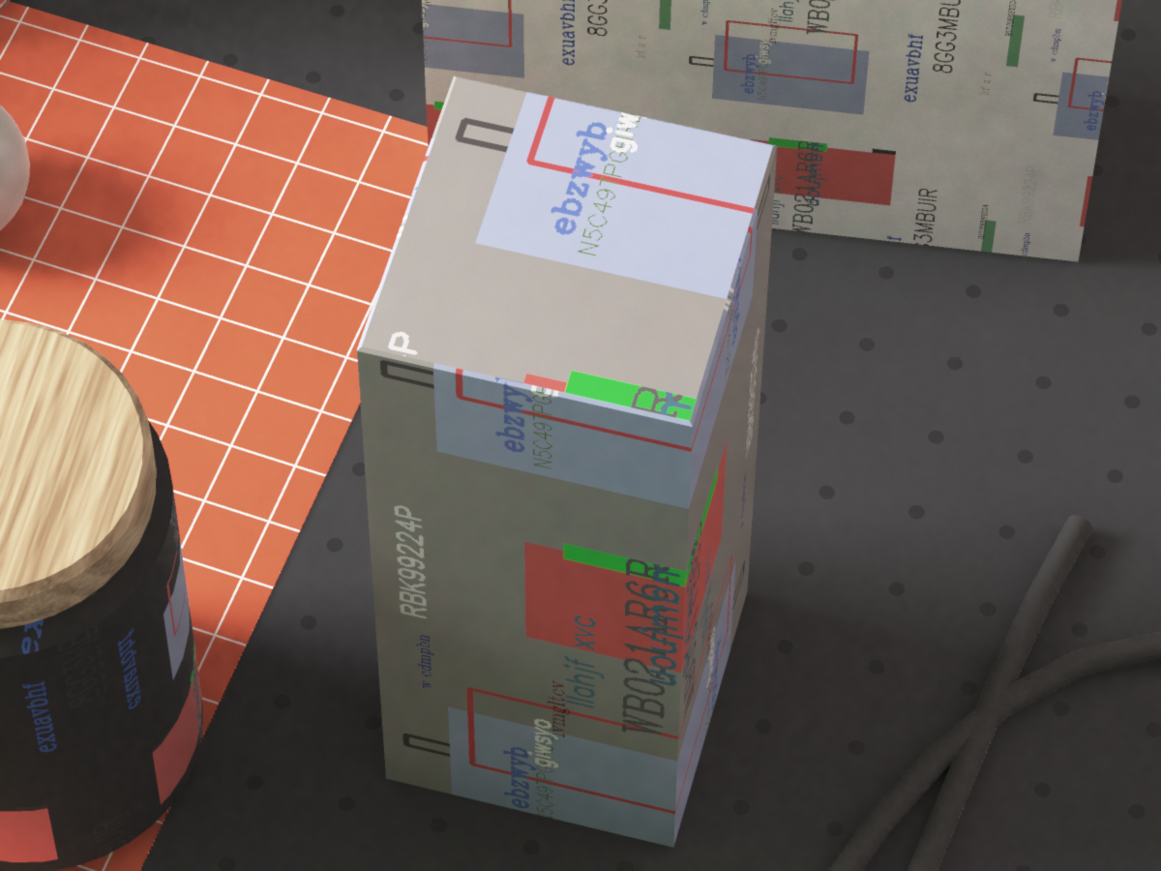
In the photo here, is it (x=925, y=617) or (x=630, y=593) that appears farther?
(x=925, y=617)

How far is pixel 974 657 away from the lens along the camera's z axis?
3.736ft

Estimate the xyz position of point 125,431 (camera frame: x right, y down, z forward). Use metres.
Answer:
(-0.102, -0.001, 1.019)

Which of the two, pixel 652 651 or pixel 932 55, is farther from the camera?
pixel 932 55

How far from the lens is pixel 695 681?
107.1 centimetres

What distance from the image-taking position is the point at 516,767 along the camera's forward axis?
3.596 ft

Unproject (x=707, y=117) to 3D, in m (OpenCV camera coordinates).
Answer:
(0.033, -0.082, 1.170)

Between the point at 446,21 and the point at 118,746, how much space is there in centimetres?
21.1

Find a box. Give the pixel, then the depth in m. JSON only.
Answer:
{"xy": [564, 453], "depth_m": 0.971}

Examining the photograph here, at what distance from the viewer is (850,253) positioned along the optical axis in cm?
120.5

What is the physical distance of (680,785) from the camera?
1092 mm

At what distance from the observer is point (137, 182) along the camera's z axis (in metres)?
1.216

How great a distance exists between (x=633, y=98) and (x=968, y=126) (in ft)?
0.282

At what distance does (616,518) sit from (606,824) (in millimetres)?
143

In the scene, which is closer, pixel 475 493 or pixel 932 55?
pixel 475 493

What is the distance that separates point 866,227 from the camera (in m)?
1.202

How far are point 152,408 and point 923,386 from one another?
200 millimetres

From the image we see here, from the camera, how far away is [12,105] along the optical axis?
122.9 centimetres
